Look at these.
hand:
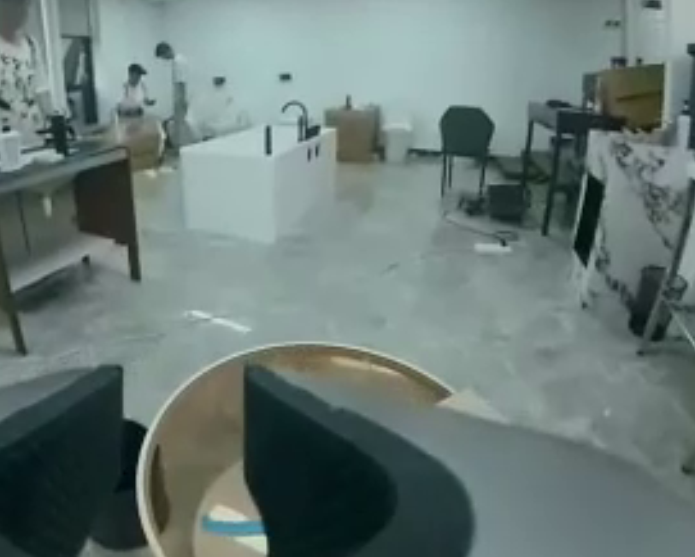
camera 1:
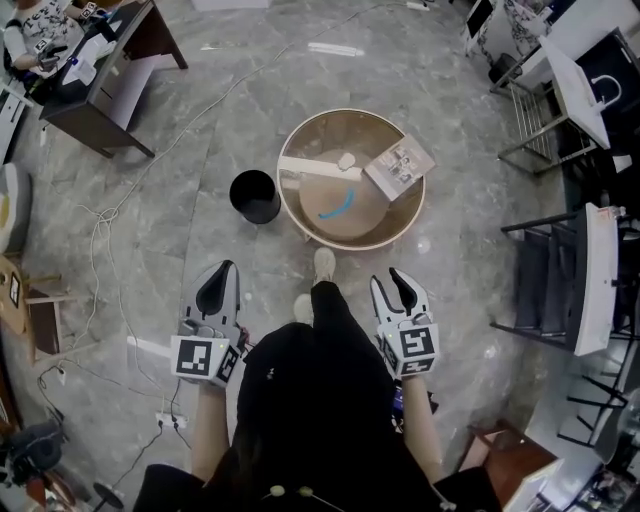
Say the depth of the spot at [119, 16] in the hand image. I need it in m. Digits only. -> 3.74
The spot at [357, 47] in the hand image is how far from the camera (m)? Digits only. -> 4.45
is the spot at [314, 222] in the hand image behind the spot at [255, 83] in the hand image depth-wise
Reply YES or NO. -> NO
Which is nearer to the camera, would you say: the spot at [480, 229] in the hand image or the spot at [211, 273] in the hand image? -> spot at [211, 273] in the hand image
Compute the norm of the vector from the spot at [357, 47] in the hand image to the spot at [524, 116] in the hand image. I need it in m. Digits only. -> 2.17
